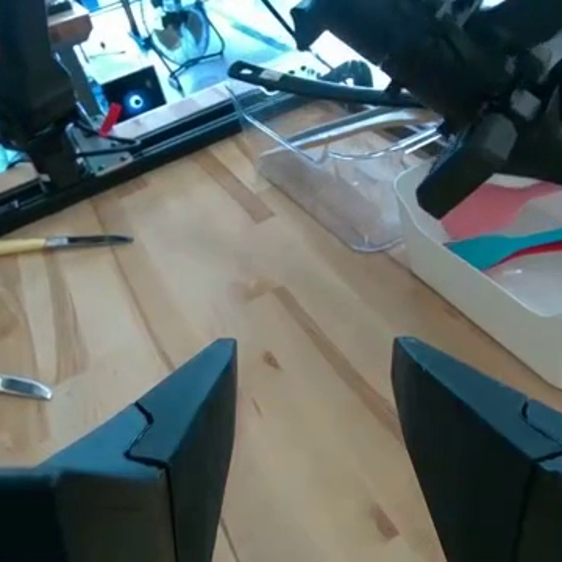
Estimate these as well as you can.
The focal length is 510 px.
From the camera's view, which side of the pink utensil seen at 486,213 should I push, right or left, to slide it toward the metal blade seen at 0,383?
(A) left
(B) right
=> (B) right
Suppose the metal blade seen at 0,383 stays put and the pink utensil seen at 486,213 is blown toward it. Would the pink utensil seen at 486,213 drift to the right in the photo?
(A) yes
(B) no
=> (B) no
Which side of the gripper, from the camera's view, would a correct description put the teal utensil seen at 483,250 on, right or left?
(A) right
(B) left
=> (A) right
